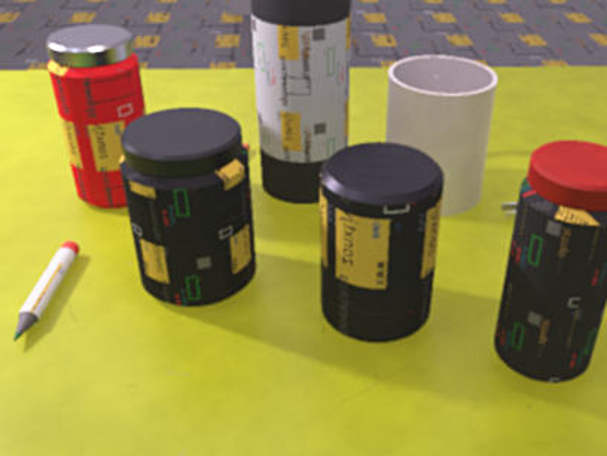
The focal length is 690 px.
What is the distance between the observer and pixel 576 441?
0.37 metres

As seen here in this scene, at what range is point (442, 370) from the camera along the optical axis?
0.42 meters

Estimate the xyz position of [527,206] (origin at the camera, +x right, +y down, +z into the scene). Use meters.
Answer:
(0.119, -0.012, 0.355)

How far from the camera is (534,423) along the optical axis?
0.38m

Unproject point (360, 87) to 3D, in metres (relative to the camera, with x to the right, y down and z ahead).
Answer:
(0.068, -0.164, 0.799)

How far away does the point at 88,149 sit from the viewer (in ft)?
1.79

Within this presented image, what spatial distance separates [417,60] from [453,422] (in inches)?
12.39

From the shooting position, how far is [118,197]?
1.869 feet

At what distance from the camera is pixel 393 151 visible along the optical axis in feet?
1.38

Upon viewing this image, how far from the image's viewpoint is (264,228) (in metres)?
0.55

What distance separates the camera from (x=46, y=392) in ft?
1.35

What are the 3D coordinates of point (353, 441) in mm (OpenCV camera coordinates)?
(28, 116, 374)

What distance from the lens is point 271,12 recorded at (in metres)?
0.50

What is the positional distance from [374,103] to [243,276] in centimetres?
35.3
